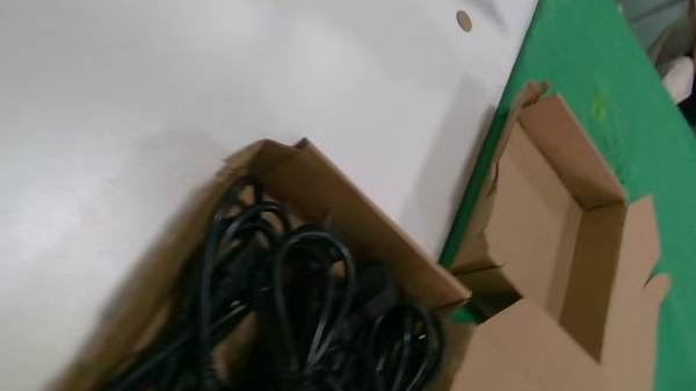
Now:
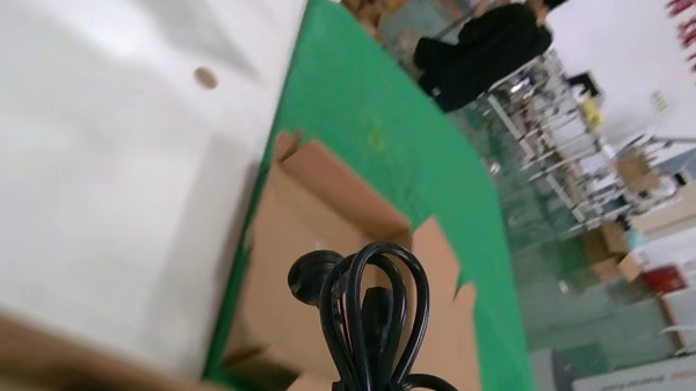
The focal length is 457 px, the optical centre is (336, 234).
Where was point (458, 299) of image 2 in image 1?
[650, 286]
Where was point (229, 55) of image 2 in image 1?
[484, 1]
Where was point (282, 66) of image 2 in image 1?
[526, 19]
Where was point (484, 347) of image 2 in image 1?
[665, 342]
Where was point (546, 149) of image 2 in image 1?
out of view
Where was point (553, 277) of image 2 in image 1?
out of view
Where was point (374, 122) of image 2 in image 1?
[599, 89]
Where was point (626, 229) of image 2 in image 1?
out of view
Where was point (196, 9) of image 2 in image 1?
out of view
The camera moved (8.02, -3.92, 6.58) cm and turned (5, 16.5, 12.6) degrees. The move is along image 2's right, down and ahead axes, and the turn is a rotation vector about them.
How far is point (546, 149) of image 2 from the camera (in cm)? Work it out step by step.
Match in image 1: out of view, so can't triangulate
Depth: about 460.0 cm
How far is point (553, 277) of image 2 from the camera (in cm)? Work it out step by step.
Match in image 1: out of view, so can't triangulate
Depth: about 403.0 cm
